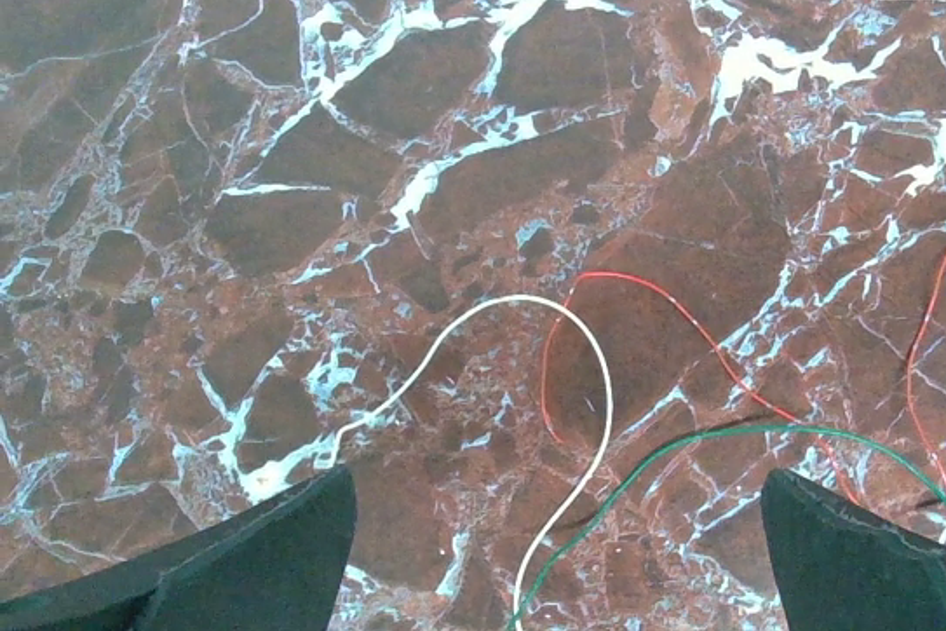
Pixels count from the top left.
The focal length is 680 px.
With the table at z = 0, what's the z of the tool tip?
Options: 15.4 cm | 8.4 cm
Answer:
15.4 cm
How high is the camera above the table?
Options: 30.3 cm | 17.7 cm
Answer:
30.3 cm
